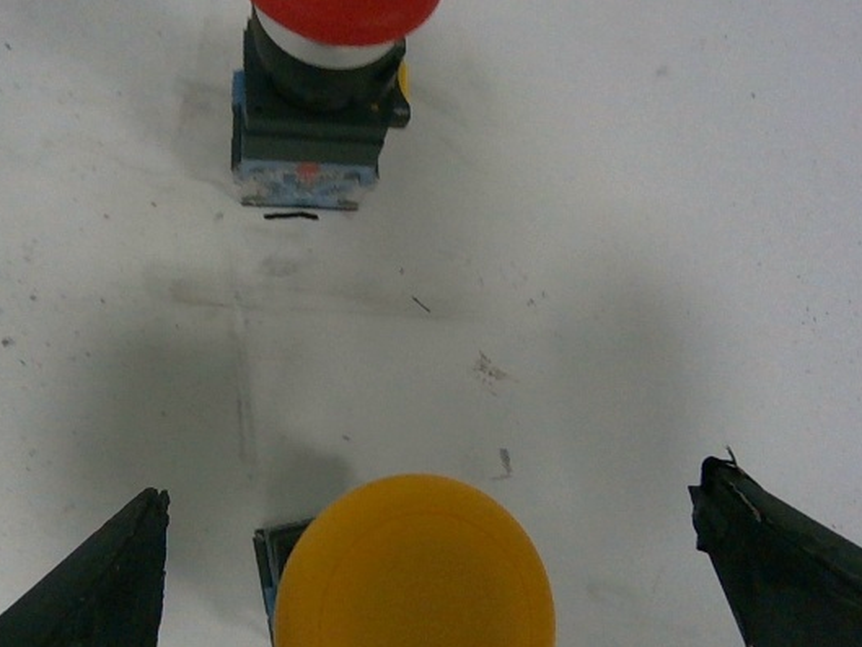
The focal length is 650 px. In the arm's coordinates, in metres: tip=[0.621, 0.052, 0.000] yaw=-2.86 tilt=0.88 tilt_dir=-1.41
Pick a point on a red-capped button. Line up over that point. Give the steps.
Red-capped button: at (328, 62)
Spot straight below the gripper: (405, 490)
Offset right in the image ≈ -0.015 m
Offset up in the image ≈ 0.080 m
Image right, in the arm's axes = (cos(yaw), sin(yaw)) = (cos(-2.86), sin(-2.86)) = (-0.961, -0.278)
Image up, in the arm's axes = (-sin(yaw), cos(yaw)) = (0.278, -0.961)
Move = offset right × image right + offset up × image up = -0.015 × (-0.961, -0.278) + 0.080 × (0.278, -0.961) = (0.037, -0.073) m
Target = tip + move = (0.621, 0.052) + (0.037, -0.073) = (0.658, -0.021) m
Length of the move = √(0.037² + (-0.073)²) = 0.082 m
Lined up to begin with (within 0.02 m)? 0.082 ≥ 0.02, so no
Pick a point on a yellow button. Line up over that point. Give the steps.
Yellow button: at (414, 603)
Spot straight below the gripper: (405, 490)
Offset right in the image ≈ -0.002 m
Offset up in the image ≈ -0.016 m
Image right, in the arm's axes = (cos(yaw), sin(yaw)) = (cos(-2.86), sin(-2.86)) = (-0.961, -0.278)
Image up, in the arm's axes = (-sin(yaw), cos(yaw)) = (0.278, -0.961)
Move = offset right × image right + offset up × image up = -0.002 × (-0.961, -0.278) + (-0.016) × (0.278, -0.961) = (-0.003, 0.016) m
Target = tip + move = (0.621, 0.052) + (-0.003, 0.016) = (0.618, 0.068) m
Length of the move = √((-0.003)² + 0.016²) = 0.016 m
Lined up to begin with (within 0.02 m)? 0.016 < 0.02, so yes
